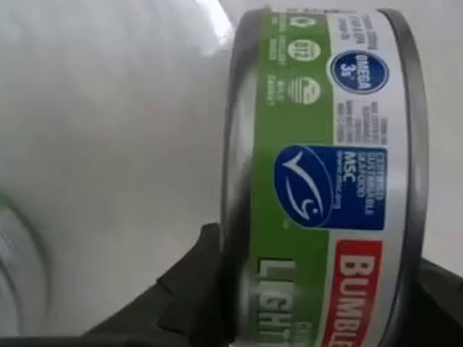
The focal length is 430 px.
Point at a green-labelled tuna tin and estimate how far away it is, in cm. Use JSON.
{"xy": [325, 204], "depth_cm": 6.9}
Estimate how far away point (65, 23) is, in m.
0.139
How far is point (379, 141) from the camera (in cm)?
7.0
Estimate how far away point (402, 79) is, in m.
0.075
